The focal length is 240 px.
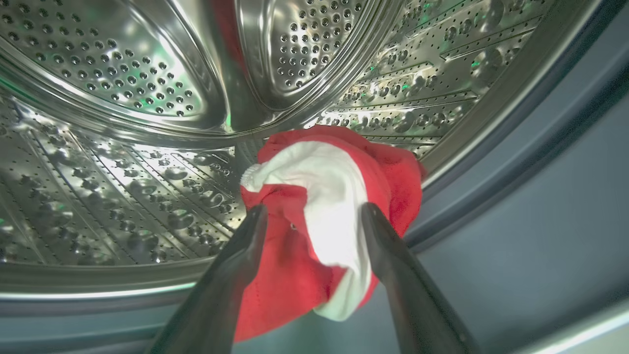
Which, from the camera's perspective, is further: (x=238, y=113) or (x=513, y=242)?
(x=238, y=113)

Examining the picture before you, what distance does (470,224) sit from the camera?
10.1cm

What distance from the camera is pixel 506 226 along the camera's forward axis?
91 millimetres

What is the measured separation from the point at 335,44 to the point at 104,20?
0.267 m

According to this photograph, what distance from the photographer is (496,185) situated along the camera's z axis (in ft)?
0.312

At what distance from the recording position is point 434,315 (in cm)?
5.7

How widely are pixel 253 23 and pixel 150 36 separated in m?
0.120

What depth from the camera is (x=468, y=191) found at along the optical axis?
103 mm

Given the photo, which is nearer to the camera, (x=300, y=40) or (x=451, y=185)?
(x=451, y=185)

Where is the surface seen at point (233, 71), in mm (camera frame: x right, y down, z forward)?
(-105, -155, 306)

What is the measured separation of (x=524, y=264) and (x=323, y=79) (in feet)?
1.066

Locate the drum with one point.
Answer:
(123,187)

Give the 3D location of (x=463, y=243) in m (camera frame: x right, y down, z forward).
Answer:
(0.064, 0.023, 0.103)

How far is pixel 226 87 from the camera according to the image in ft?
1.041

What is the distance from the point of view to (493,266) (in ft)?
0.305

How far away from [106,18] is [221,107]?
5.84 inches

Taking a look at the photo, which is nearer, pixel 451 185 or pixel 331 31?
pixel 451 185

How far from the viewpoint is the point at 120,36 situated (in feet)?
0.840

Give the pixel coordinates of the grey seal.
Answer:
(516, 162)
